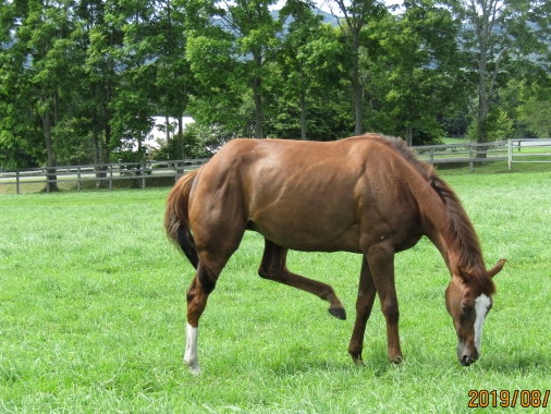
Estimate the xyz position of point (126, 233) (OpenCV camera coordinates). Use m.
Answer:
(-2.98, 0.54, 12.54)

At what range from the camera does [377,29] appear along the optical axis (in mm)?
35302

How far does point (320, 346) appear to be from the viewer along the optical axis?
5736 mm

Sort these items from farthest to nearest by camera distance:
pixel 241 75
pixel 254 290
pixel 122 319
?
pixel 241 75
pixel 254 290
pixel 122 319

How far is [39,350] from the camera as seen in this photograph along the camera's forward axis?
5.60 metres

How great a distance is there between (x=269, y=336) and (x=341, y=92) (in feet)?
118

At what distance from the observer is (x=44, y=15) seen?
3564cm

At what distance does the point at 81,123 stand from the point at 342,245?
117 ft

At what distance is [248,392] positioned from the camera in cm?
432

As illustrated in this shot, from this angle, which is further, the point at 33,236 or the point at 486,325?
the point at 33,236

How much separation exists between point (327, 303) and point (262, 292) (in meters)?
1.06

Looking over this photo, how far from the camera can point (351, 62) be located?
33.2 meters

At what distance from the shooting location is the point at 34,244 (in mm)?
11319

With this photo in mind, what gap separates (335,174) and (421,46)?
3390 cm

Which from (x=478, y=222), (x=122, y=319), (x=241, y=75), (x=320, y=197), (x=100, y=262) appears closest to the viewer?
(x=320, y=197)

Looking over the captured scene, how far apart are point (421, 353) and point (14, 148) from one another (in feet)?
116

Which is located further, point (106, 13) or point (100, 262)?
point (106, 13)

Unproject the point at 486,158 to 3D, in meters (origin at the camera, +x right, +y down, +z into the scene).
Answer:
(10.74, -2.47, 32.10)

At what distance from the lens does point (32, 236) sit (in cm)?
1210

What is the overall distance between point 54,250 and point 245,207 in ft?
20.9

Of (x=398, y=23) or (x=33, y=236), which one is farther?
(x=398, y=23)

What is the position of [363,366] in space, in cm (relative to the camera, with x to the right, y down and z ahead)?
(70, 127, 501)

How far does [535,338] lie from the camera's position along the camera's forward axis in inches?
220
